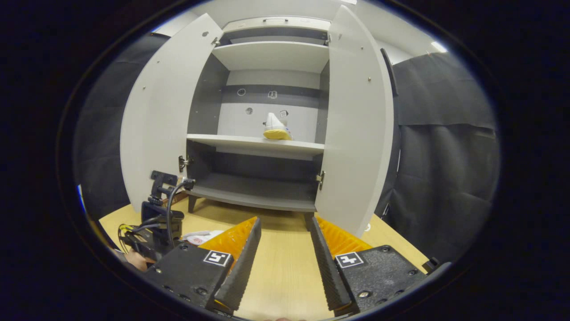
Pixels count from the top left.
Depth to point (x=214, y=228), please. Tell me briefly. Roughly 0.387 m.
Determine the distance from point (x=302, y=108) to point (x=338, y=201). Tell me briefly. Around 0.537 m, point to point.
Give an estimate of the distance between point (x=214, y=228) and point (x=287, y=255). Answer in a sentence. They're about 0.257 m apart.
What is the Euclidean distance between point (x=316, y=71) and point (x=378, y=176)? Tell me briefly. Roughly 0.688 m.
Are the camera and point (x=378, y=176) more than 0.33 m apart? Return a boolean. False
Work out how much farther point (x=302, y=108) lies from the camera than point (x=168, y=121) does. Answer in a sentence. Depth difference is 0.347 m.
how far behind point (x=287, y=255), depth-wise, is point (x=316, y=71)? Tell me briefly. Roughly 0.244 m farther from the camera.
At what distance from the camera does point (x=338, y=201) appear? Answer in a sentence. It's about 0.263 m away.
